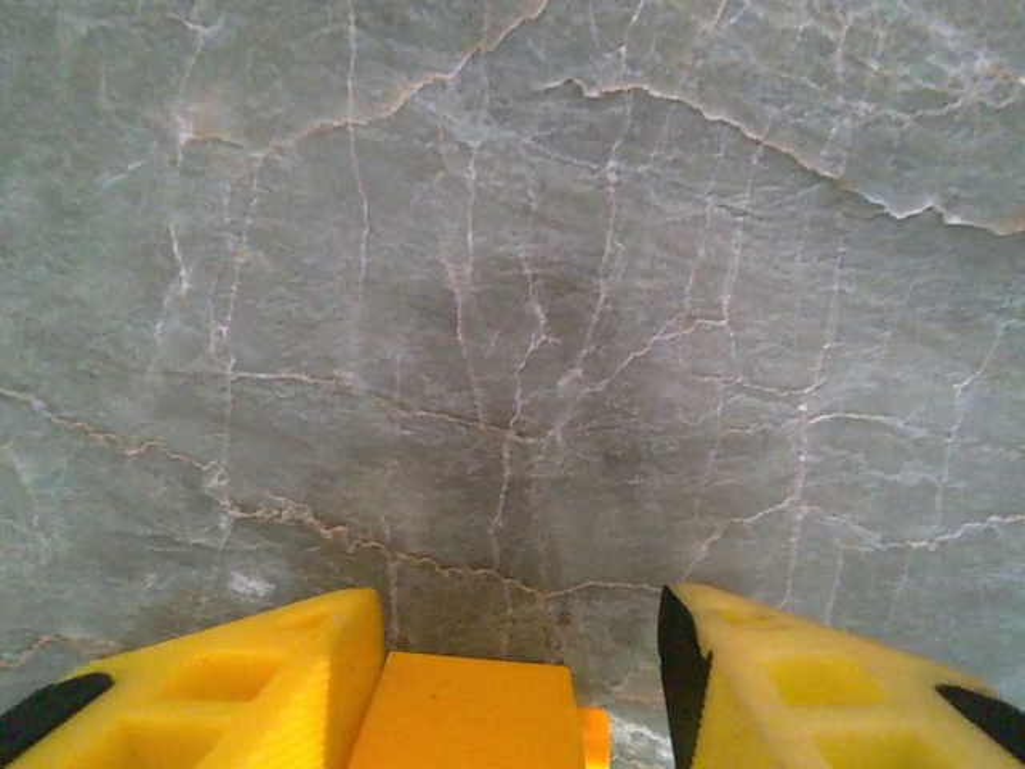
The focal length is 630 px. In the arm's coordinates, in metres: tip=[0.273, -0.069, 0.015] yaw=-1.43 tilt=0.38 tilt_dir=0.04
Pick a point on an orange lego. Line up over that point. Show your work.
Orange lego: pixel (465, 713)
Going straight down, the gripper lands at: (511, 603)
Error right in the picture ≈ -0.007 m
Error up in the picture ≈ -0.007 m
Picture right, in the arm's axes = (cos(yaw), sin(yaw)) = (cos(-1.43), sin(-1.43)) = (0.140, -0.990)
Picture up, in the arm's axes = (-sin(yaw), cos(yaw)) = (0.990, 0.140)
Move = error right × picture right + error up × picture up = -0.007 × (0.140, -0.990) + (-0.007) × (0.990, 0.140) = (-0.008, 0.006) m
Goal = tip + move = (0.273, -0.069) + (-0.008, 0.006) = (0.265, -0.063) m
Length of the move = √((-0.008)² + 0.006²) = 0.010 m
Already lined up (within 0.02 m)? 0.010 < 0.02, so yes
